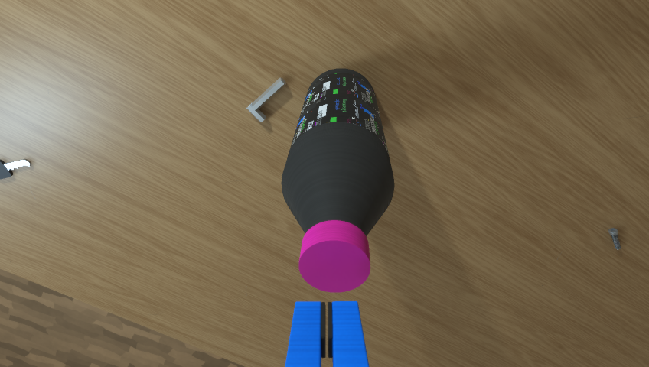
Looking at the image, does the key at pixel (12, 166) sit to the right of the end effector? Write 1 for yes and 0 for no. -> 0
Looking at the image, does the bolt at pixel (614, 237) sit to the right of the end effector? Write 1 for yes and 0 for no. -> 1
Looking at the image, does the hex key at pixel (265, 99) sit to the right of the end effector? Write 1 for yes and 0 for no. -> 0
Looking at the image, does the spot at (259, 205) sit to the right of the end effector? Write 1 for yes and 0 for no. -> 0
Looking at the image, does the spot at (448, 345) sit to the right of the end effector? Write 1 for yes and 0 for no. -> 1
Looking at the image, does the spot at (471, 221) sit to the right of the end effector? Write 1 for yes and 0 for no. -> 1
